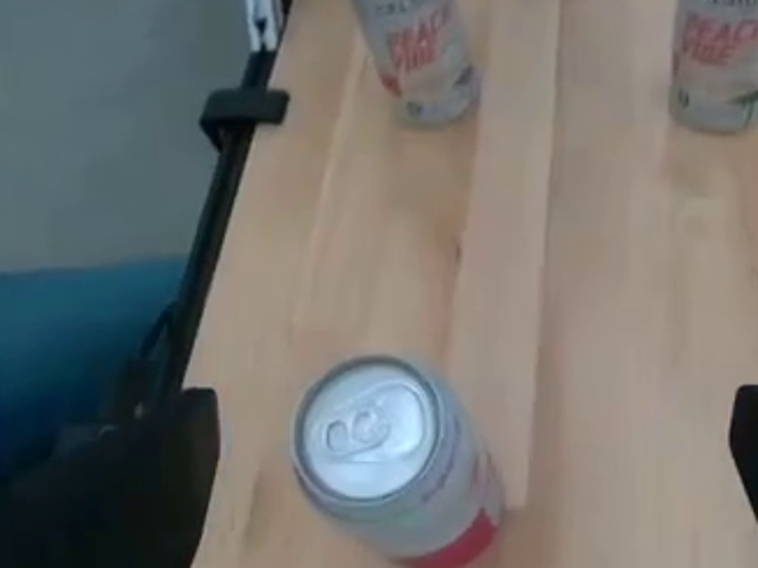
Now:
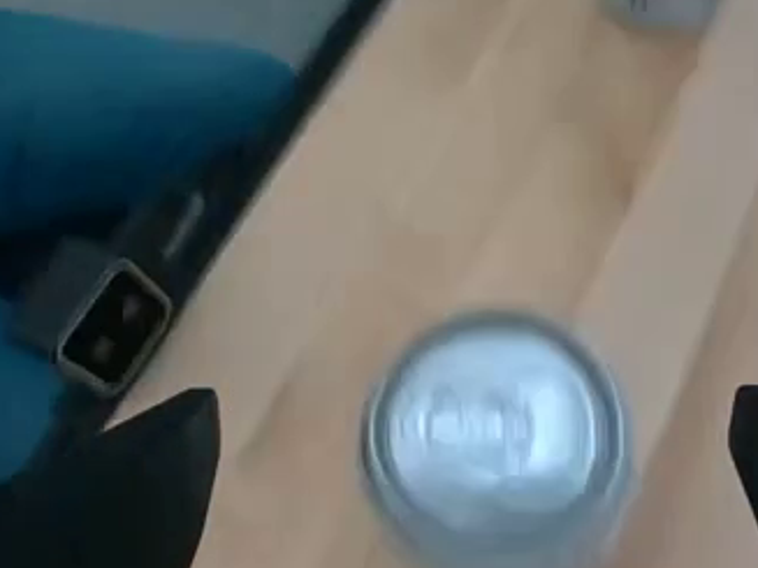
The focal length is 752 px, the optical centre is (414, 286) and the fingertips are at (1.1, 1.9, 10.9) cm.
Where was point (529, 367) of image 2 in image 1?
[379, 386]
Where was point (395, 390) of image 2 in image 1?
[303, 432]
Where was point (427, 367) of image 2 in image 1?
[318, 409]
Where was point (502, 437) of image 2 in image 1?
[373, 434]
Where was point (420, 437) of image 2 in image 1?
[327, 452]
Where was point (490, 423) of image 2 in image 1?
[364, 428]
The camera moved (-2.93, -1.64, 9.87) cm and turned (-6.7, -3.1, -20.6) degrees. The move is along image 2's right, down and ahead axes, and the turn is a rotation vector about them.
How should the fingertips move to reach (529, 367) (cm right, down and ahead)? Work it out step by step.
Same point in image 1: (379, 386)
Lens distortion: small
With the camera's turn undone = (379, 386) rotated by (6.7, 3.1, 20.6) degrees = (402, 288)
Shift in x = 402 - 529 = -127 px
Pixels from centre = 402 - 414 = -12 px
Depth = (focal length * move right - pixels from centre * move ahead) / shift = (752 * (-2.93) - (-12) * 9.87) / (-127) = (-2203.36 - (-118.44)) / (-127) = -2084.92 / (-127) = 16.4 cm
Right of the camera = (x - centre x) * depth / focal length = (529 - 414) * 16.4 / 752 = 2.5 cm
Down from the camera = (y - centre y) * depth / focal length = (367 - 286) * 16.4 / 752 = 1.8 cm
From the fingertips = (right, down, depth) - fingertips = (2.5, 1.8, 16.4) - (1.1, 1.9, 10.9) = (1.4, -0.1, 5.5) cm
Between the fingers? no
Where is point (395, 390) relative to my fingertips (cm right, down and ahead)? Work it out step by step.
Same point in image 1: (303, 432)
Lens distortion: small
With the camera's turn undone = (303, 432) rotated by (6.7, 3.1, 20.6) degrees = (317, 303)
Shift in y = 303 - 390 = -87 px
Pixels from centre = 303 - 286 = 17 px
Depth = (focal length * move down - pixels from centre * move ahead) / shift = (752 * (-1.64) - 17 * 9.87) / (-87) = (-1233.28 - 167.79) / (-87) = -1401.07 / (-87) = 16.1 cm
Right of the camera = (x - centre x) * depth / focal length = (395 - 414) * 16.1 / 752 = -0.4 cm
Down from the camera = (y - centre y) * depth / focal length = (390 - 286) * 16.1 / 752 = 2.2 cm
From the fingertips = (right, down, depth) - fingertips = (-0.4, 2.2, 16.1) - (1.1, 1.9, 10.9) = (-1.5, 0.3, 5.2) cm
Between the fingers? no
